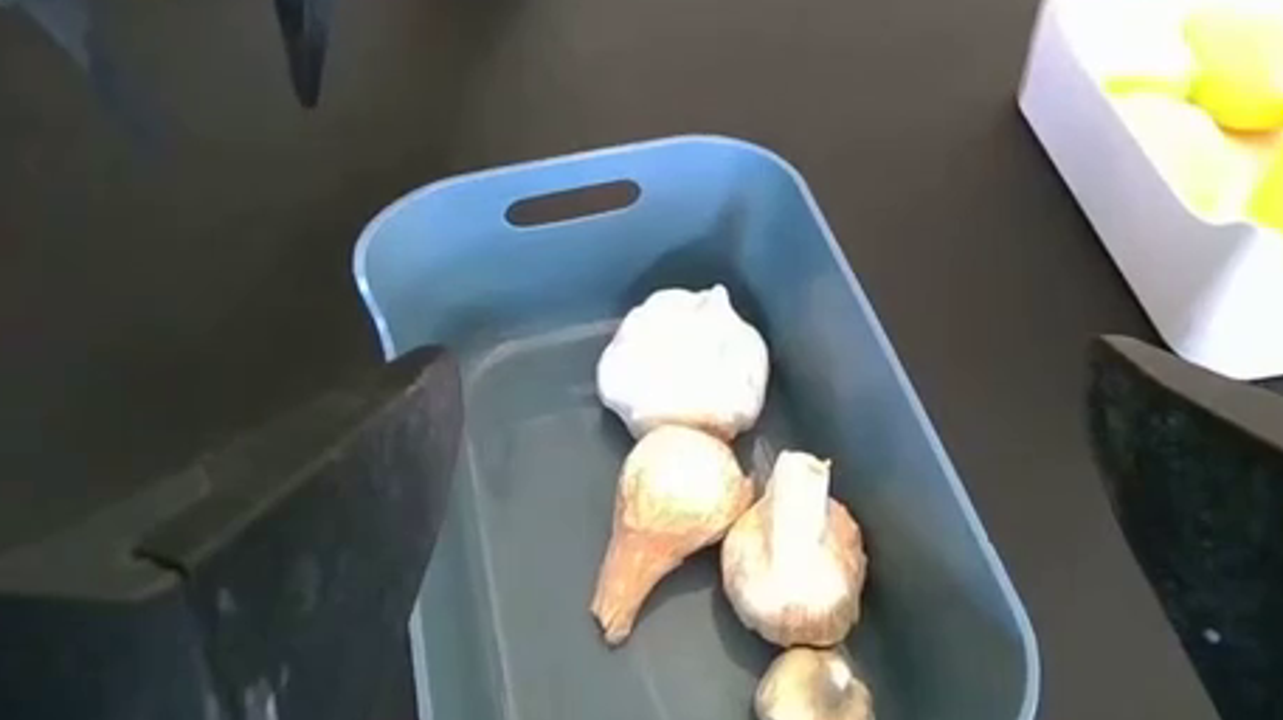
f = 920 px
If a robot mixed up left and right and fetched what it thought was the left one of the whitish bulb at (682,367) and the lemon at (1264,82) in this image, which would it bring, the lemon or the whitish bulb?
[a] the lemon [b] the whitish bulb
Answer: [a] the lemon
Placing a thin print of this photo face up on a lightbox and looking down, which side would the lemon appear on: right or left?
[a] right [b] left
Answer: [a] right
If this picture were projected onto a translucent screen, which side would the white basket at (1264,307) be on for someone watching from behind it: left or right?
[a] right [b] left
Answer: [b] left
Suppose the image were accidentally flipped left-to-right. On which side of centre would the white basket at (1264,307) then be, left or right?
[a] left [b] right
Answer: [a] left
